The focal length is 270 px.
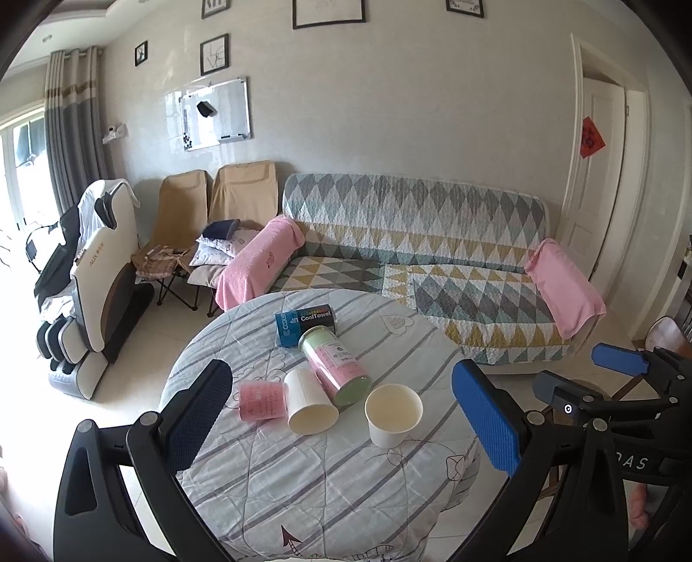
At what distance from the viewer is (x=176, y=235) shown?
177.6 cm

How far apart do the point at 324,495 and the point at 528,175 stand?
5.991 ft

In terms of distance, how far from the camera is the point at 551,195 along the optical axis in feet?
4.180

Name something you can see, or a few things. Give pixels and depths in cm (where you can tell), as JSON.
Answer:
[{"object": "blue CoolTowel can", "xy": [305, 324], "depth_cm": 48.9}, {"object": "pink tumbler", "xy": [262, 400], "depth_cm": 35.2}, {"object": "massage chair", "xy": [95, 285]}, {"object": "quilt-covered sofa", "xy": [433, 260], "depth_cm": 141.8}]

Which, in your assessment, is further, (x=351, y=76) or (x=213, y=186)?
(x=213, y=186)

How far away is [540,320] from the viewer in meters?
0.969

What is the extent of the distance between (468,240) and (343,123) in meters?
0.975

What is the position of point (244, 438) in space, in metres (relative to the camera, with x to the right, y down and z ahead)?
(-0.147, 0.238, 0.344)

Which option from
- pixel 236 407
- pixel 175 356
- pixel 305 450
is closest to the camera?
pixel 305 450

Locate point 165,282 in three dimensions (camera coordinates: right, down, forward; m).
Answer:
(-1.408, -0.020, 1.831)

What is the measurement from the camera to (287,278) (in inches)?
52.61

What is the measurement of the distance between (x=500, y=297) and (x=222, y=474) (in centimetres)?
131.0

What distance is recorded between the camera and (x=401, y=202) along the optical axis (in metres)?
1.375

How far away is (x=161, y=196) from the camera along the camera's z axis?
1.714 m

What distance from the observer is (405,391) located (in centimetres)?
32.5

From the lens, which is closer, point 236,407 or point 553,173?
point 236,407

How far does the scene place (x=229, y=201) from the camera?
1.646 metres

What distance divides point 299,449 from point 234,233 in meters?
1.431
